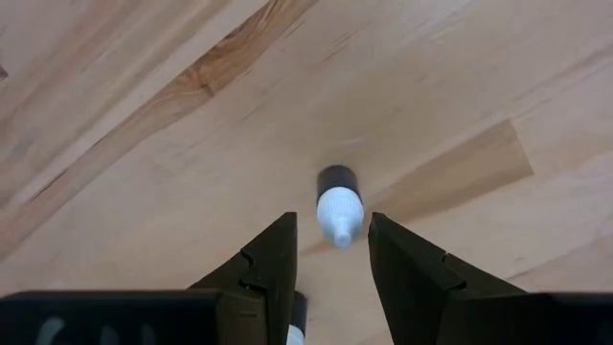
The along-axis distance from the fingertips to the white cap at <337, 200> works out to 1 centimeter.
